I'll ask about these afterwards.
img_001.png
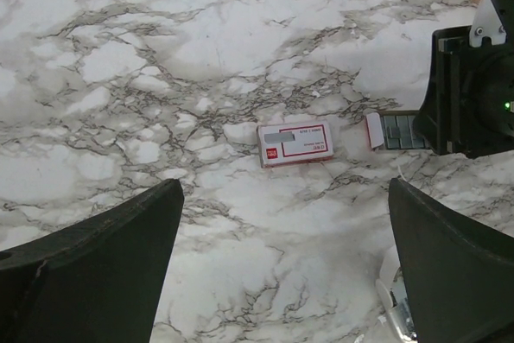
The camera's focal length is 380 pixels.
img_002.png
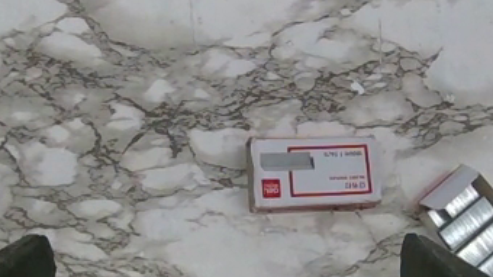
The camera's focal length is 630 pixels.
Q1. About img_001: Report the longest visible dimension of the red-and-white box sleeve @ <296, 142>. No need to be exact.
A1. Approx. 67 millimetres.

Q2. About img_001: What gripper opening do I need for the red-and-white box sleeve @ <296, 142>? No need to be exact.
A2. Approx. 37 millimetres.

